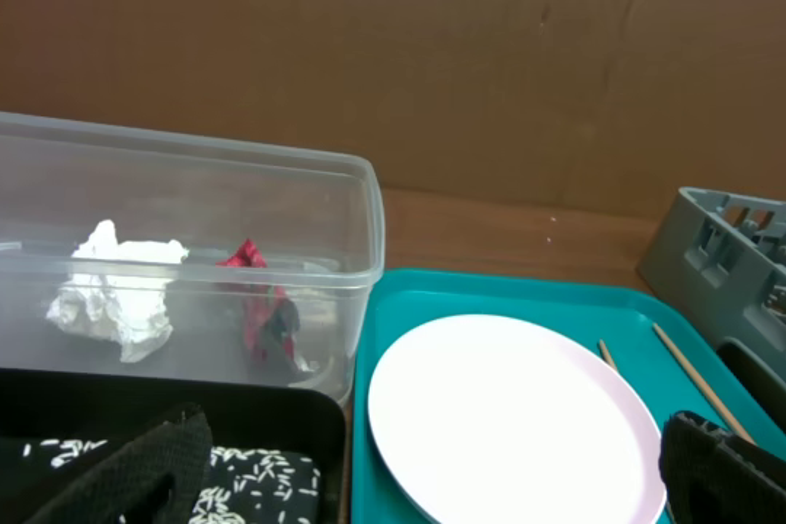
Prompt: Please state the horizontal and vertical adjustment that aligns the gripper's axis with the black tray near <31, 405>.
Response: The gripper should go 206 mm left and 96 mm down.

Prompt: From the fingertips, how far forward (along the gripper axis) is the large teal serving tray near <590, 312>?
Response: Approximately 311 mm.

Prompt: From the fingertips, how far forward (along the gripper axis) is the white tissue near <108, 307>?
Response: Approximately 133 mm.

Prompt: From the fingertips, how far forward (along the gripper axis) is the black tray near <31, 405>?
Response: Approximately 109 mm.

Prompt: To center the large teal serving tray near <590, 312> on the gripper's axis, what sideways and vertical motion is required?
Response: It's 143 mm right and 166 mm down.

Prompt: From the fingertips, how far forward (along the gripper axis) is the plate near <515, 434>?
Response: Approximately 149 mm.

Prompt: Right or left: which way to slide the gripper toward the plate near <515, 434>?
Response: For the plate near <515, 434>, it's right.

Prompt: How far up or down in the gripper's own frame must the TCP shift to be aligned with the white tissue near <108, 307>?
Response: You'd move 53 mm down.

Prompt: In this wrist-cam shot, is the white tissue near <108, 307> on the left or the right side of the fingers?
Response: Left!

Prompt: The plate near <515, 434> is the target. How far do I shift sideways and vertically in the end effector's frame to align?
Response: To line the gripper up with the plate near <515, 434> in its own frame, it should move 49 mm right and 156 mm down.

